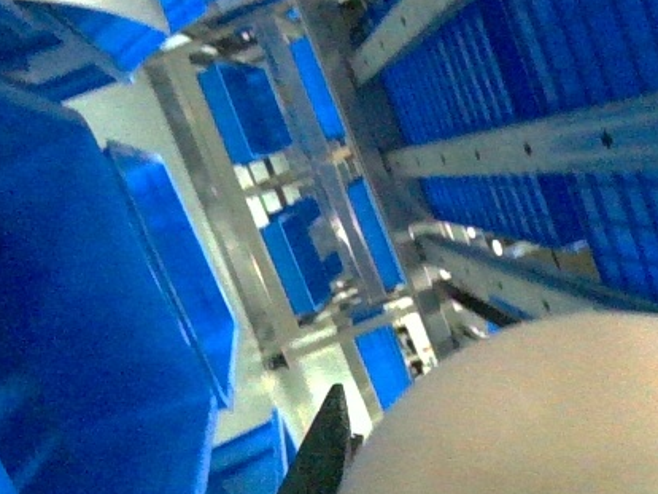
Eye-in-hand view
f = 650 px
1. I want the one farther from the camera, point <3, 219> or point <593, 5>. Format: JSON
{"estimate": "point <3, 219>"}
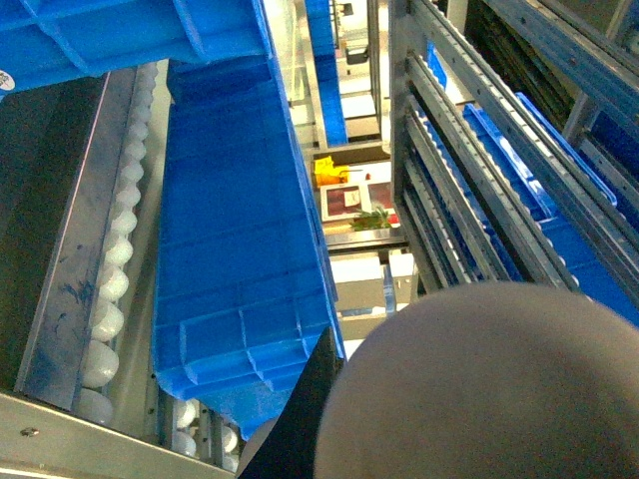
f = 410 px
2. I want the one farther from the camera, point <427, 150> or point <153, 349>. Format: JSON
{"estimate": "point <427, 150>"}
